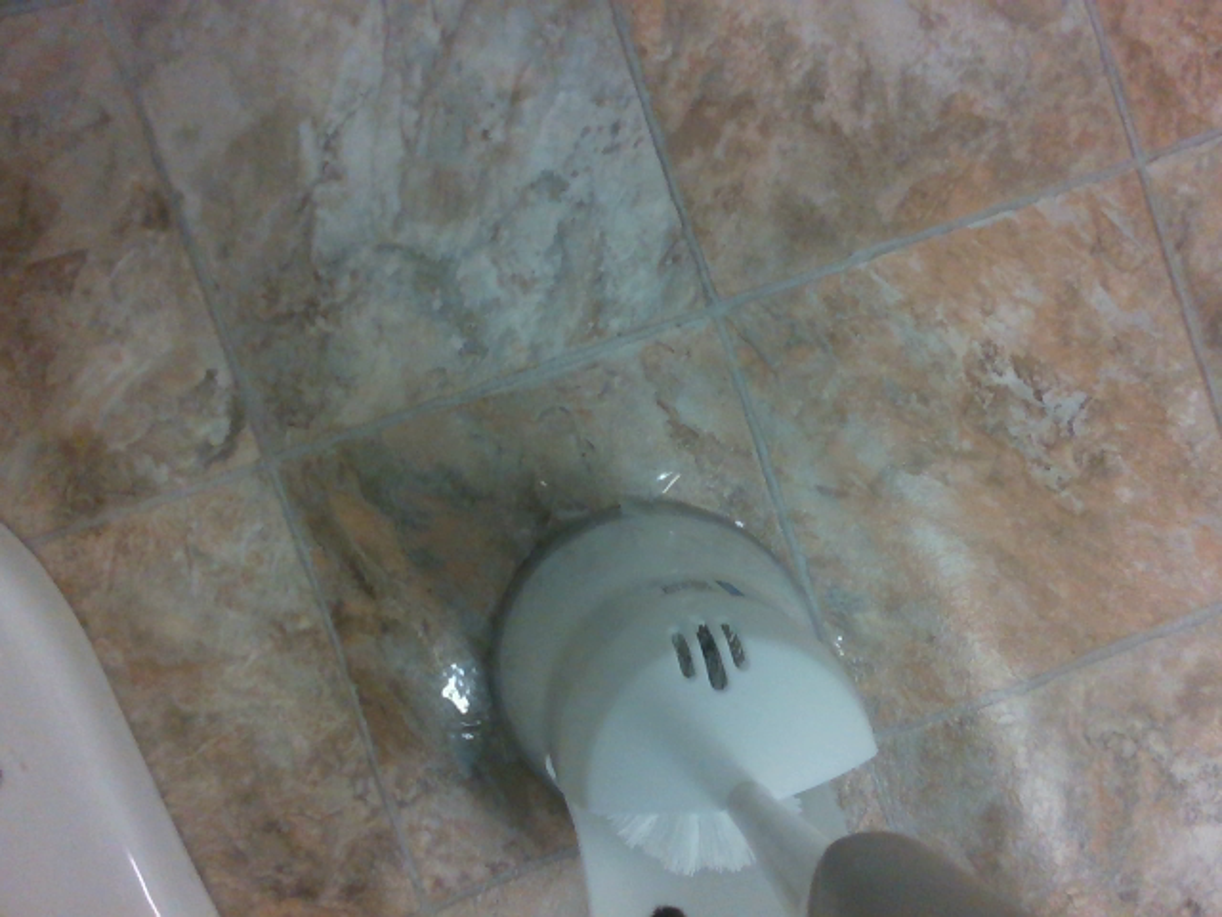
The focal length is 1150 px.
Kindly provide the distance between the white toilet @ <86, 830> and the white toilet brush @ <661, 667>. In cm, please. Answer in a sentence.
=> That's roughly 27.3 cm.
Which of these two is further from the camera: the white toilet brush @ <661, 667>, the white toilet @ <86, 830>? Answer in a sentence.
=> The white toilet is deeper.
